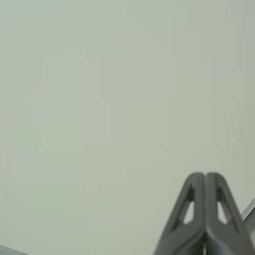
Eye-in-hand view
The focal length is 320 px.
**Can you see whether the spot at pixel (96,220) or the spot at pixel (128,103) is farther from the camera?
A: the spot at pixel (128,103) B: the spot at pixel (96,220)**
B

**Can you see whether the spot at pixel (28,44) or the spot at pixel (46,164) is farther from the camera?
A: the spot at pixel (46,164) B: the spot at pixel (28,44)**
A

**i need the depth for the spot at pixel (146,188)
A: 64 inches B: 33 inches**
B

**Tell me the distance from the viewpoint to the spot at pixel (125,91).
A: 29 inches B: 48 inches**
A

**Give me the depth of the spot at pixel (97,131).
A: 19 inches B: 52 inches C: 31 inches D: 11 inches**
C

